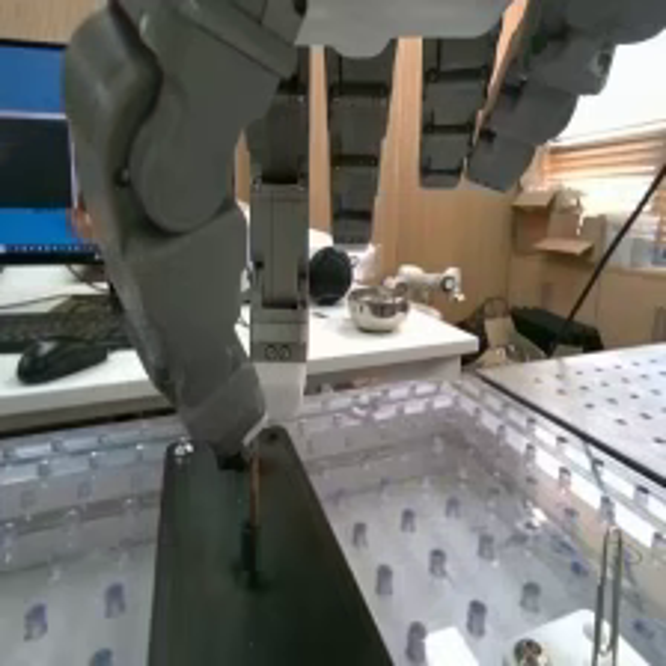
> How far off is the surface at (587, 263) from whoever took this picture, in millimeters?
approx. 2690 millimeters
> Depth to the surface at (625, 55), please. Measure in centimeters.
approx. 268.7 centimeters
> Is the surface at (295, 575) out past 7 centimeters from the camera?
yes
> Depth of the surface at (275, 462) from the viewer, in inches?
approx. 8.5 inches
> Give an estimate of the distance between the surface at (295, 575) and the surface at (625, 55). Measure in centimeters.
approx. 350.4 centimeters
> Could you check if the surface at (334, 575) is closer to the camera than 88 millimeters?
no
